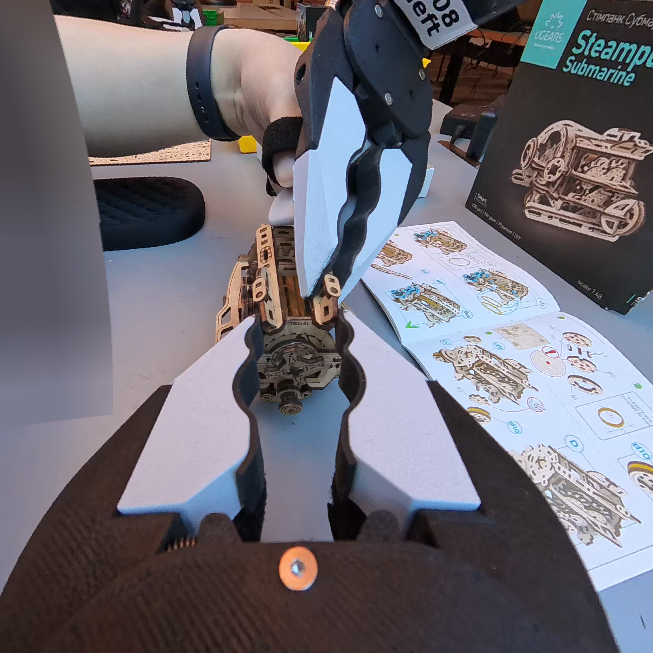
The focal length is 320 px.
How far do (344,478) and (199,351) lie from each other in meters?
0.173

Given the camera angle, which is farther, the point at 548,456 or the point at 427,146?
the point at 427,146

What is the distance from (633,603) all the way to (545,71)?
36.1 cm

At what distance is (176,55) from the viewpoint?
23.1cm

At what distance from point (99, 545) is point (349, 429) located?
54mm

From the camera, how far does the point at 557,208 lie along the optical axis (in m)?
0.303

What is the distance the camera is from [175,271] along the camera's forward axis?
280 millimetres

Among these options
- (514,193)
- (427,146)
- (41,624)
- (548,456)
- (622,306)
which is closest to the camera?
(41,624)

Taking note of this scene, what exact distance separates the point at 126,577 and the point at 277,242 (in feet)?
0.517

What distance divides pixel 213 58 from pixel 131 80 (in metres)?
0.068

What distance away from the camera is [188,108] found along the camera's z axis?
0.246 meters

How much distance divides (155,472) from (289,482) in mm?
111

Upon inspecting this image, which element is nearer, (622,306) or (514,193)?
(622,306)

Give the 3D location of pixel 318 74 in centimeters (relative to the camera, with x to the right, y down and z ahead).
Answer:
(-0.5, -11.1, 15.0)

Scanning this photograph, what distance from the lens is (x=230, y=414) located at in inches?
3.17

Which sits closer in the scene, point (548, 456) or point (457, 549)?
point (457, 549)

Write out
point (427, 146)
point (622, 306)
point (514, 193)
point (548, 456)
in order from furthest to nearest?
point (514, 193) → point (622, 306) → point (427, 146) → point (548, 456)

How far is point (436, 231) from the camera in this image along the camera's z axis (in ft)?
1.173

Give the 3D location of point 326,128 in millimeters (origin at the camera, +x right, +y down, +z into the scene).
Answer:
(-1, -89, 152)

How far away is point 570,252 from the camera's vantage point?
30.0 cm

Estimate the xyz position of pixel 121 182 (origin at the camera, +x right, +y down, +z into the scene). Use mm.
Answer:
(-230, -158, 352)

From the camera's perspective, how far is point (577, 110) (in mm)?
275

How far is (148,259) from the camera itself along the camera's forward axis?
289 millimetres
